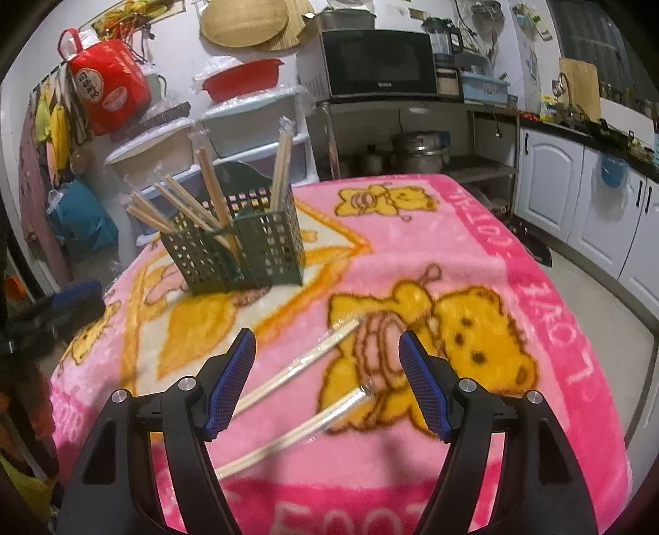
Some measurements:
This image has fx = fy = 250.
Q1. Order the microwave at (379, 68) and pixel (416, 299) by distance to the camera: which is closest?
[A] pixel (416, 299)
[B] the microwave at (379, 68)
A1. A

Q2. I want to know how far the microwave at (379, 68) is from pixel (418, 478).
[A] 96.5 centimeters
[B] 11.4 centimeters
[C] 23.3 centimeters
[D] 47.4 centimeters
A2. A

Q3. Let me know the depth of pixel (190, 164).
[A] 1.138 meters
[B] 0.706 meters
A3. B

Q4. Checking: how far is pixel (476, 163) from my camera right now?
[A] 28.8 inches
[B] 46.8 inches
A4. B

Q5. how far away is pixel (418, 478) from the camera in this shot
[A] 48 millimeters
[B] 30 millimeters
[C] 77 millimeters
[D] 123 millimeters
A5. D

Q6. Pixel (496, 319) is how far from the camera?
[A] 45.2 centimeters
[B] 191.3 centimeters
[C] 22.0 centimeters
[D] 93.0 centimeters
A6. C

